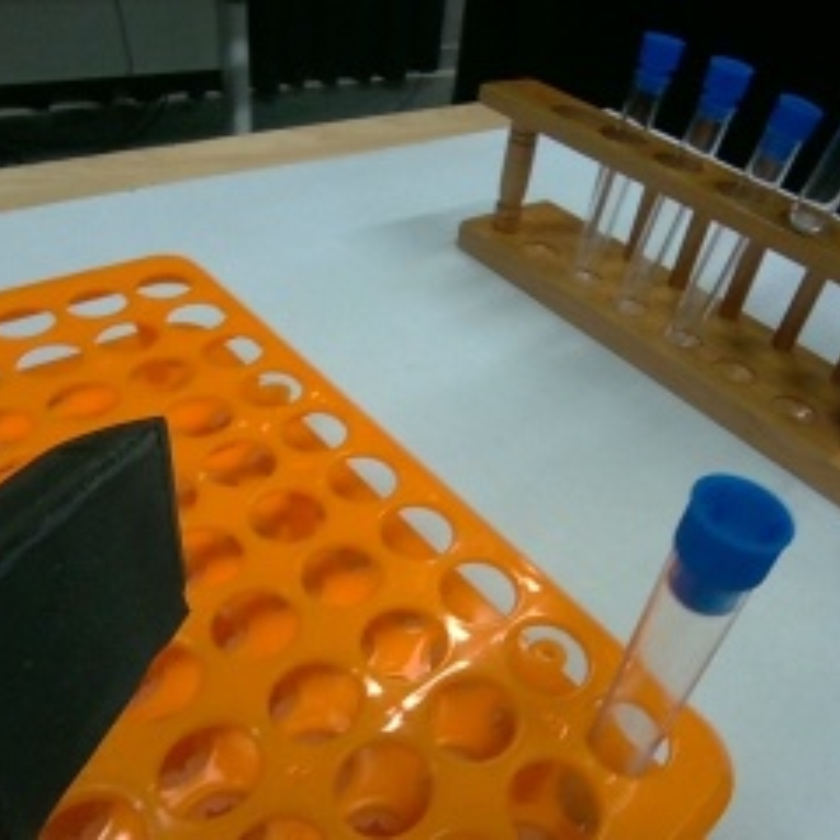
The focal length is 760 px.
[request] What is the real-world size of the blue cap near 736,530 at its longest?
[reply] 2.2 cm
[request] how wide would u say the blue cap near 736,530 is
[reply] 1.4 cm
